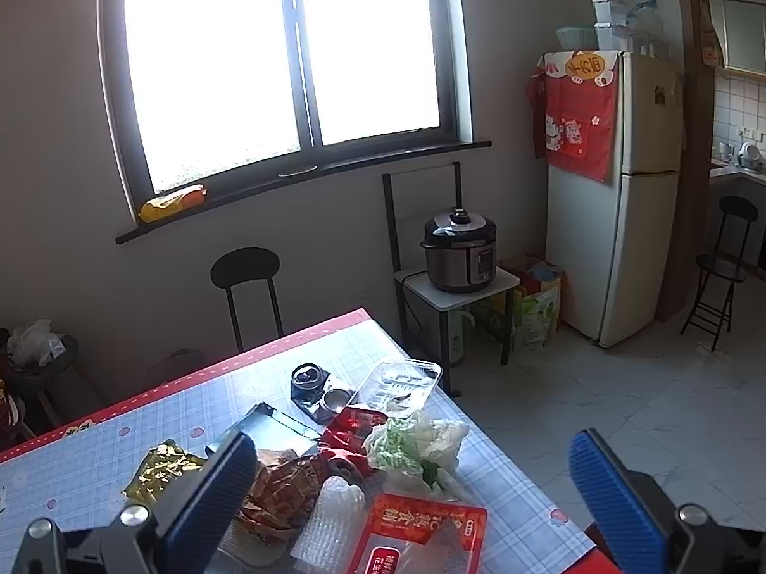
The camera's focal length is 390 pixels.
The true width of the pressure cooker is twenty-five centimetres.
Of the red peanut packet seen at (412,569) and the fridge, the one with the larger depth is the fridge.
